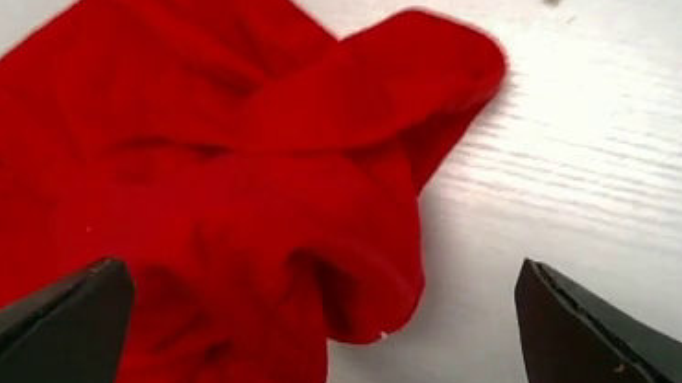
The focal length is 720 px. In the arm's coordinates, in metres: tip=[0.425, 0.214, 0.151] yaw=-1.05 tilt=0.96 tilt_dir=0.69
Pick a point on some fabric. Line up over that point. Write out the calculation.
Fabric: pixel (181, 127)
Spot straight below the gripper: (398, 264)
Gap right in the picture ≈ -0.085 m
Gap up in the picture ≈ 0.049 m
Picture right, in the arm's axes = (cos(yaw), sin(yaw)) = (cos(-1.05), sin(-1.05)) = (0.498, -0.867)
Picture up, in the arm's axes = (-sin(yaw), cos(yaw)) = (0.867, 0.498)
Move = gap right * picture right + gap up * picture up = -0.085 * (0.498, -0.867) + 0.049 * (0.867, 0.498) = (0.000, 0.098) m
New position = tip + move = (0.425, 0.214) + (0.000, 0.098) = (0.425, 0.312) m
Length of the move = sqrt(0.000^2 + 0.098^2) = 0.098 m
Lined up before the move (within 0.02 m)? 0.098 >= 0.02, so no
